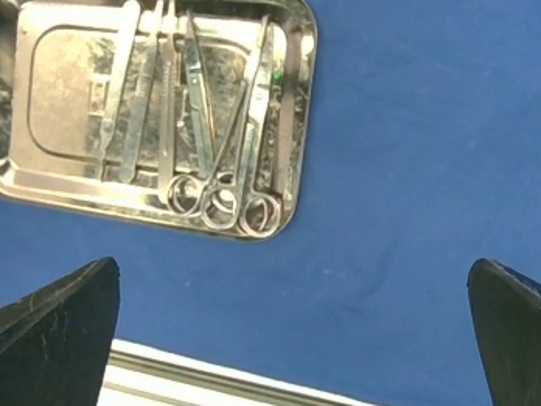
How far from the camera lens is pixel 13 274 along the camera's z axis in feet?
1.527

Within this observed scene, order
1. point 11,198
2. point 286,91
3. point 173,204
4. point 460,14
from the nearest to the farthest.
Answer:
point 460,14
point 286,91
point 173,204
point 11,198

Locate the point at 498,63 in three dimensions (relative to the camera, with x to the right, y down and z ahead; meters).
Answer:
(0.135, -0.083, 0.355)

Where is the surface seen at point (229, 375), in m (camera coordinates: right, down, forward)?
(-0.028, 0.120, 0.429)

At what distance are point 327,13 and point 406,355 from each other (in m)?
0.223

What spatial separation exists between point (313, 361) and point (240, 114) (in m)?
0.171

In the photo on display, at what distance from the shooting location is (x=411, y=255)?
1.259 feet

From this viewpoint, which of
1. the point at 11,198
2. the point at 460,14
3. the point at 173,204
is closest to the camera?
the point at 460,14

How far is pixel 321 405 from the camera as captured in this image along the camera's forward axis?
0.413 m

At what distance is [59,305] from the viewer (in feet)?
0.377

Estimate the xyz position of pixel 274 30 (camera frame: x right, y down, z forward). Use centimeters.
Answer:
(0.3, -11.1, 39.3)

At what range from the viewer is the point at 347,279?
397 mm

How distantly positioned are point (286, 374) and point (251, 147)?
0.154m

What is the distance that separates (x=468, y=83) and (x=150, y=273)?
0.248 metres

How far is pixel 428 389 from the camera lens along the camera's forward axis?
1.275 ft

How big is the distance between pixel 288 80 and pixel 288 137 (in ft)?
0.120

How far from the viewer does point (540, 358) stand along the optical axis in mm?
105

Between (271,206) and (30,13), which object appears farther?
(30,13)

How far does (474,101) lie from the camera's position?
36.1 cm

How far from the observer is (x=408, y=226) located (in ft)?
1.254

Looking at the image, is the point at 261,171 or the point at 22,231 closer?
the point at 261,171

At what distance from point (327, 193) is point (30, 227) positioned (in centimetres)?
22.4

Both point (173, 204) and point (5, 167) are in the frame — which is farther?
point (5, 167)
